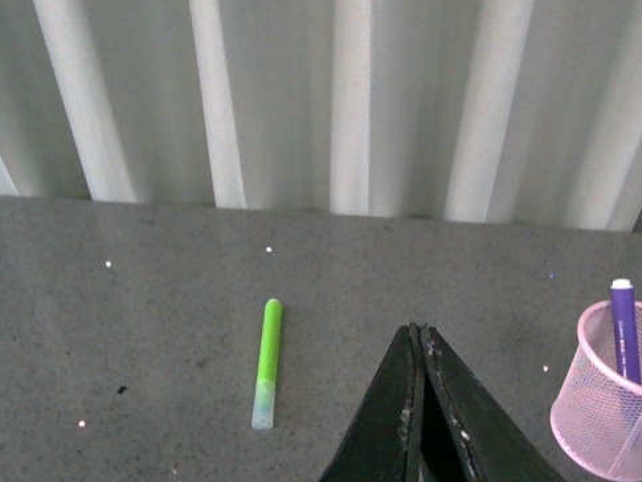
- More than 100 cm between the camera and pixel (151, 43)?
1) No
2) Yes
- 1
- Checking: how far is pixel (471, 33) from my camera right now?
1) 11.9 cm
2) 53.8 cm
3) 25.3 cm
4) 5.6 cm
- 2
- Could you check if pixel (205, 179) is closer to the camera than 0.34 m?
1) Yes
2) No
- 2
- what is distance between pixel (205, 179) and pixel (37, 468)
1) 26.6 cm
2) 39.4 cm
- 2
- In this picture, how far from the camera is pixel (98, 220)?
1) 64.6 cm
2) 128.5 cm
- 1
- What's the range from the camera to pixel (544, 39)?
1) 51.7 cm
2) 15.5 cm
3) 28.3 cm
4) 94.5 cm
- 1
